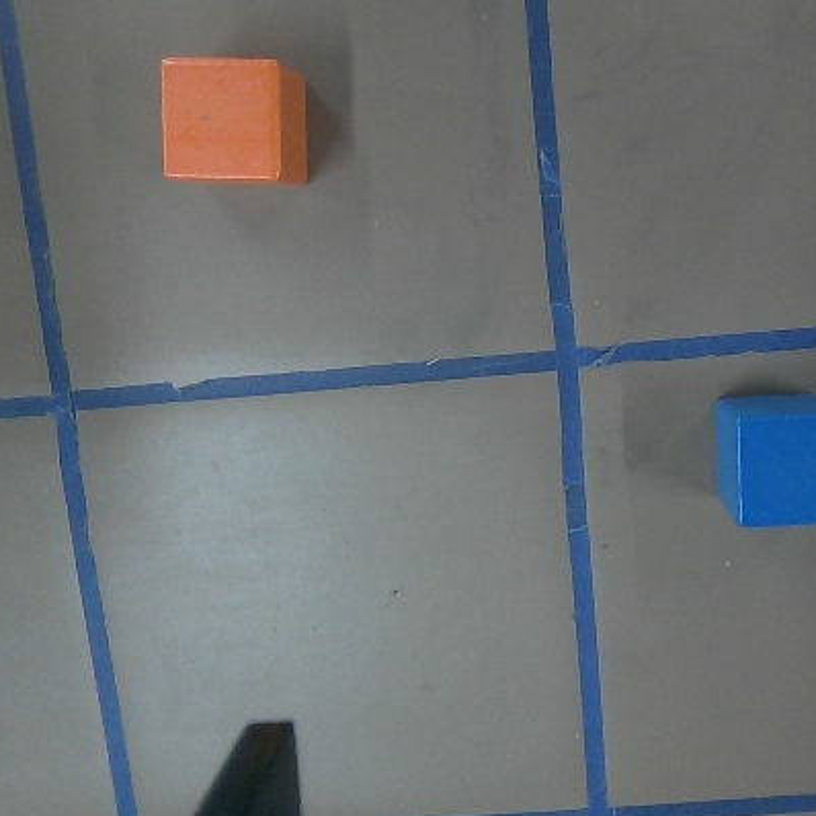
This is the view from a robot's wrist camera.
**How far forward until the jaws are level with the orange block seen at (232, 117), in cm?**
The orange block seen at (232, 117): 25.0 centimeters.

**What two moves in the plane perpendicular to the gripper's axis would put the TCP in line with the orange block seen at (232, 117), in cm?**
You'd move 12.7 centimeters left and 14.5 centimeters up.

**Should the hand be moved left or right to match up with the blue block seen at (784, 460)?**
From what I can see, right.

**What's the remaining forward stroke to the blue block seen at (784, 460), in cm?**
Looks like 25.1 centimeters.

